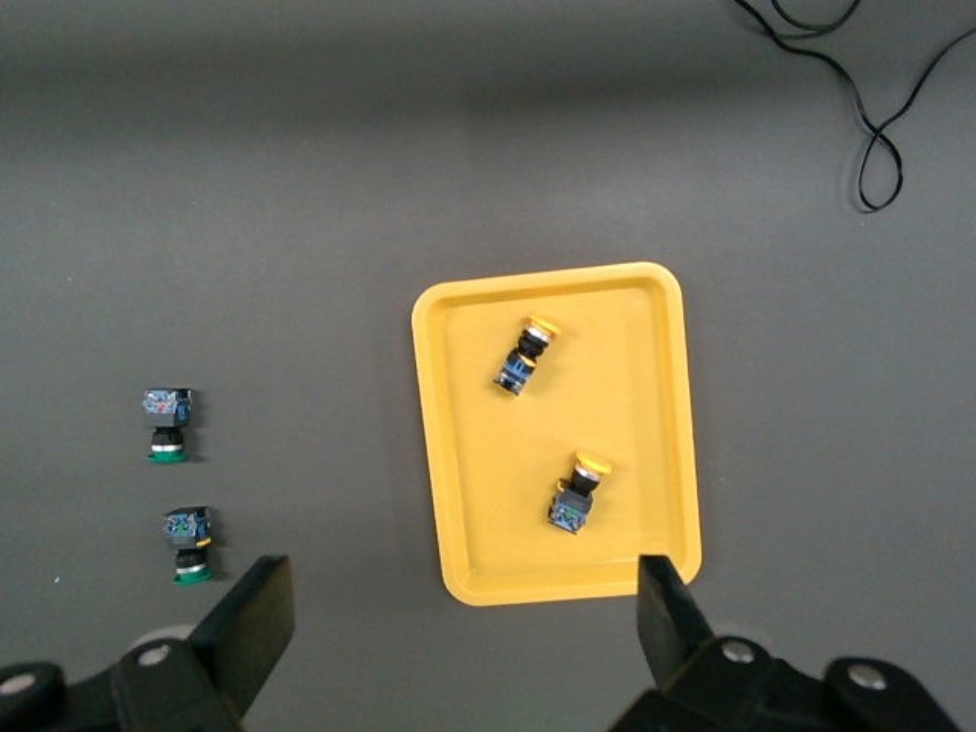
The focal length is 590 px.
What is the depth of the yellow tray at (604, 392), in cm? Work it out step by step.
Real size: about 33.0 cm
Opposite edges: (543, 273), (575, 596)
Apparent size = sqrt((575 - 543)^2 + (596 - 273)^2) = 325 px
Distance = focal length * real size / apparent size = 590 * 33.0 / 325 = 59.9 cm
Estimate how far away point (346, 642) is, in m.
0.657
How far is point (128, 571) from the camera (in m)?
0.667
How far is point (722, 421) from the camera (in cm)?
60.5
